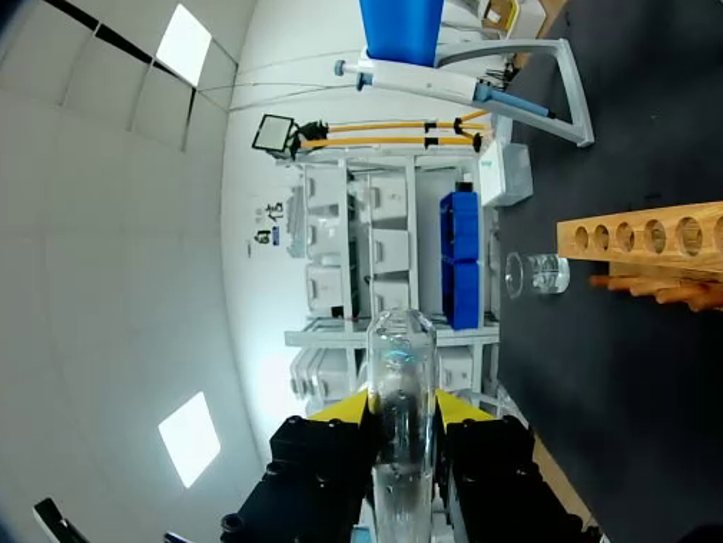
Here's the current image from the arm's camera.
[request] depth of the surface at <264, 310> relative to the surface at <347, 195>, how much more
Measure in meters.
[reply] 0.75 m.
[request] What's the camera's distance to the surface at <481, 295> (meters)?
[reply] 1.73 m.
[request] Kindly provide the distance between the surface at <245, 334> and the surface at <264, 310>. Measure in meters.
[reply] 0.33 m.
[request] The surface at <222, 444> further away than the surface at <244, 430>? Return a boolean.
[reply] False
